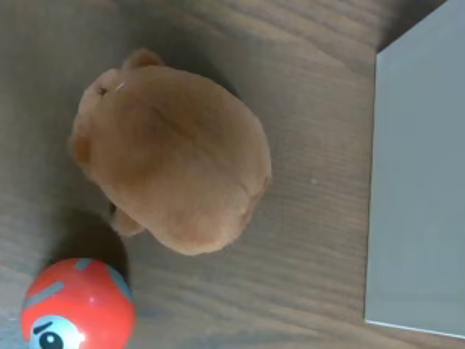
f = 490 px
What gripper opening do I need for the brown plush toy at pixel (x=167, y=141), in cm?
About 10.2 cm
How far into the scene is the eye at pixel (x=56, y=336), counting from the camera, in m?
About 0.231 m
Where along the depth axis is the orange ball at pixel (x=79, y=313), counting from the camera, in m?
About 0.232 m
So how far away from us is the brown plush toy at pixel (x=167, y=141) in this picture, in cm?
About 23.0 cm
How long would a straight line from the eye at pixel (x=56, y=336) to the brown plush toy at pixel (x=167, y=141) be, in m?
About 0.105 m
